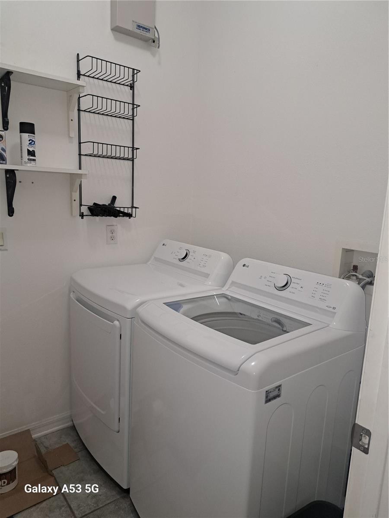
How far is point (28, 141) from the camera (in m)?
1.71
